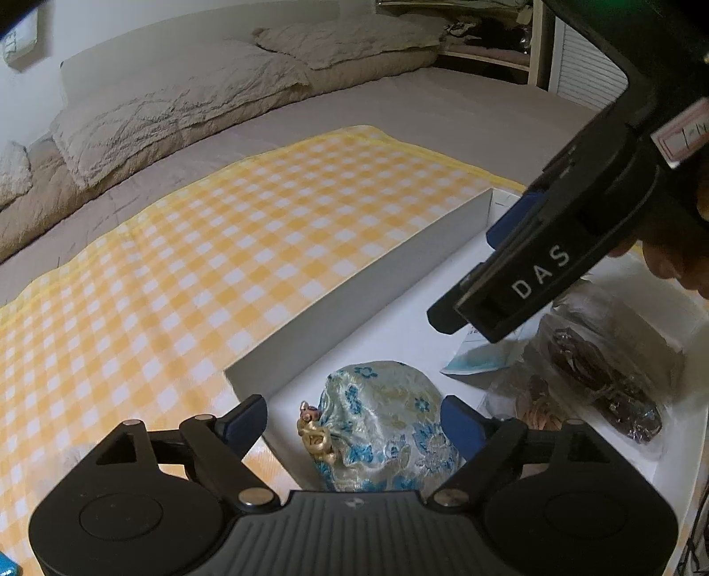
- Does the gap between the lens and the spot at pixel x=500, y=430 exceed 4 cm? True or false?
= True.
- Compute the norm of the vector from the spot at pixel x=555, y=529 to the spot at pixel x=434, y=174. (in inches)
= 19.3
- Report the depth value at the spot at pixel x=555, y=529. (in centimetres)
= 4.4
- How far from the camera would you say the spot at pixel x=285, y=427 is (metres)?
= 0.210
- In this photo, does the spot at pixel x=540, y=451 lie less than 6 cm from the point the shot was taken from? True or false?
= False.
